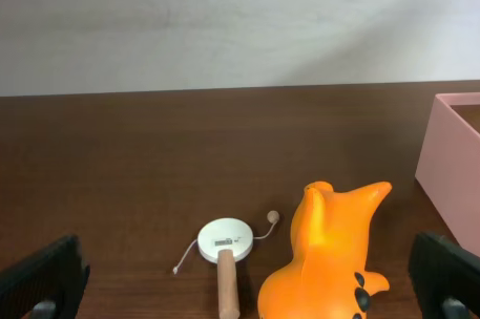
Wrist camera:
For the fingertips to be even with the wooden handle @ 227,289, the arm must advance 10.7 cm.
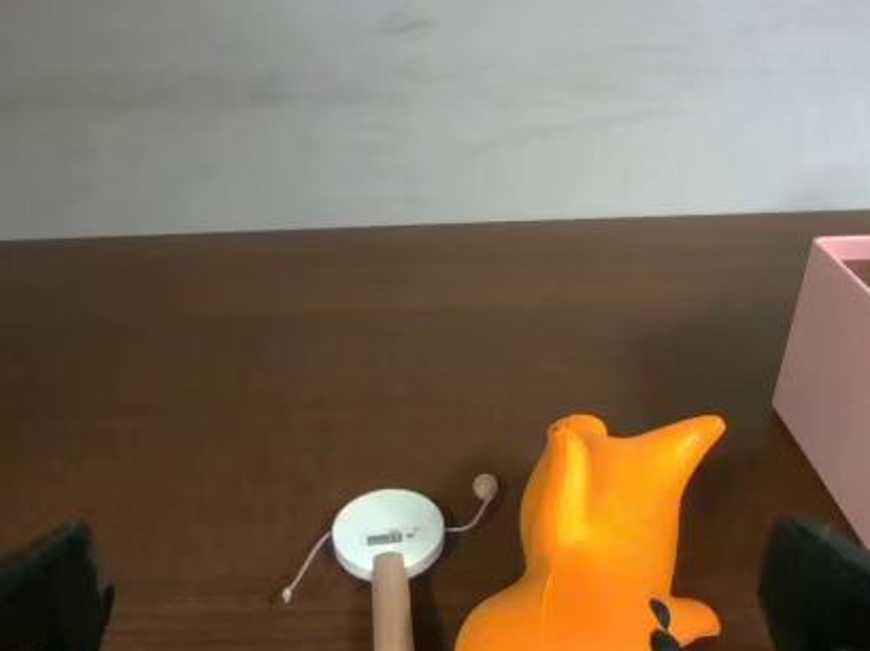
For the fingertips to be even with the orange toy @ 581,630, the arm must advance 7.3 cm.
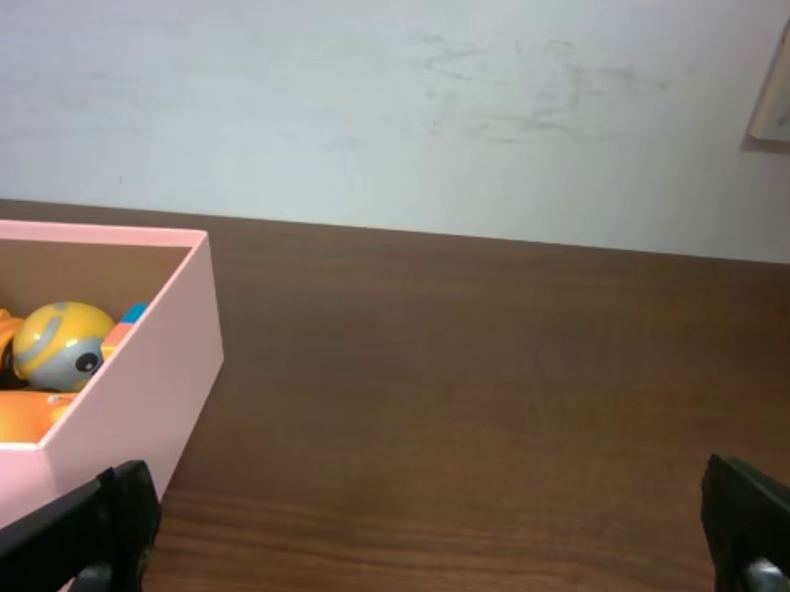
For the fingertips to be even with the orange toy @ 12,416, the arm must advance 12.5 cm.
